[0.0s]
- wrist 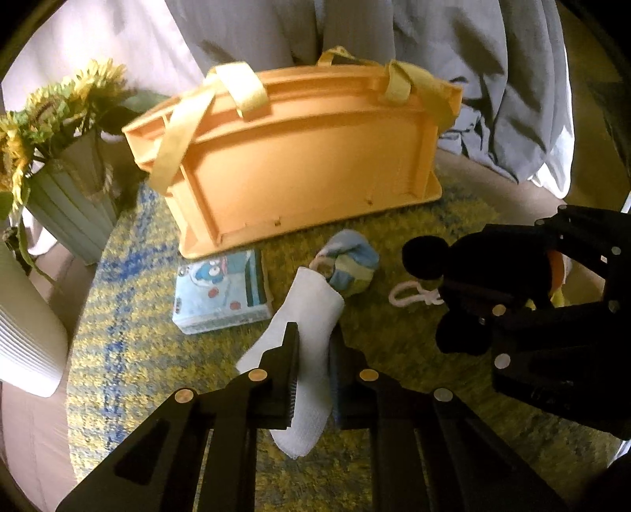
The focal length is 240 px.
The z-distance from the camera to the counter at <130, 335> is 163mm.
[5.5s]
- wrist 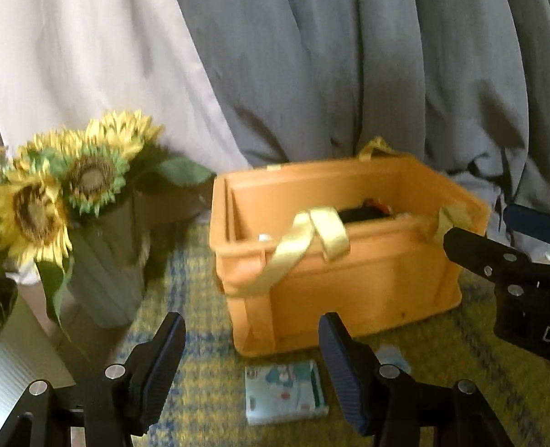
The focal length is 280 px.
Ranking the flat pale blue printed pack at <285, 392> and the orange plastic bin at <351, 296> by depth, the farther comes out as the orange plastic bin.
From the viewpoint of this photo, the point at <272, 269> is 206mm away.
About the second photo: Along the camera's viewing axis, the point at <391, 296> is 277mm out.
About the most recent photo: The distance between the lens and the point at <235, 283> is 218mm.
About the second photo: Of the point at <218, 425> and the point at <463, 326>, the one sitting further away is the point at <463, 326>.
